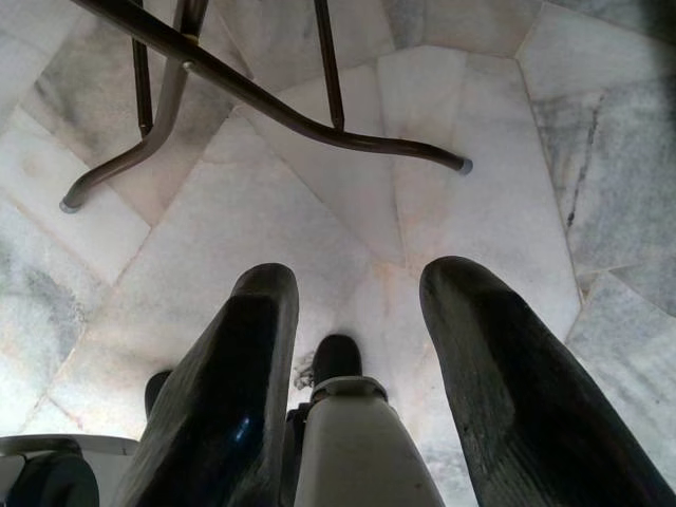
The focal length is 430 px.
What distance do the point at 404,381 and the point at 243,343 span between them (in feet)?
2.083

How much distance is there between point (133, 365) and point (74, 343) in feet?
0.333

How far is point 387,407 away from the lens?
0.991 ft

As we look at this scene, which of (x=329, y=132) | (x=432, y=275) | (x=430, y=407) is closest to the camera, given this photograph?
(x=432, y=275)

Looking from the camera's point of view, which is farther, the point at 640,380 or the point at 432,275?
the point at 640,380

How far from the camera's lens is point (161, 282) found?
26.84 inches

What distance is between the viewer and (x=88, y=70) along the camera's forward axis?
72.6 centimetres

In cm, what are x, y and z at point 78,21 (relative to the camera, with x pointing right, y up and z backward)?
(-44.3, 39.4, -73.8)

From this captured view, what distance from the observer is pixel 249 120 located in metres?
0.711

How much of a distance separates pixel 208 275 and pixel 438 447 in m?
0.444

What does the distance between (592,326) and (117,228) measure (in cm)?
77.4

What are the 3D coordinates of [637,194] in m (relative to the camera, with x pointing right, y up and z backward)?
(0.495, 0.091, -0.701)

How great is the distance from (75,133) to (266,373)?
2.639ft

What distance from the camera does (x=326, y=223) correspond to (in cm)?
69.3

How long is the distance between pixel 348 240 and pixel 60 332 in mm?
475

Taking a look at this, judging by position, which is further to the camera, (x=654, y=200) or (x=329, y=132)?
(x=654, y=200)

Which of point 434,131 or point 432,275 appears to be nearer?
point 432,275

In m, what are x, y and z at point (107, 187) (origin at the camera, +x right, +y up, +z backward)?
(-0.375, 0.103, -0.701)

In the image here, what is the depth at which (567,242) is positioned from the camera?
0.691 metres

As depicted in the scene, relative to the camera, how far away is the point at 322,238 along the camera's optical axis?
2.266ft

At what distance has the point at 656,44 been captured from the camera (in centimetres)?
73.4

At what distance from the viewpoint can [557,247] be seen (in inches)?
27.17

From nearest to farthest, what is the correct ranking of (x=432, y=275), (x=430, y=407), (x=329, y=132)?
1. (x=432, y=275)
2. (x=329, y=132)
3. (x=430, y=407)
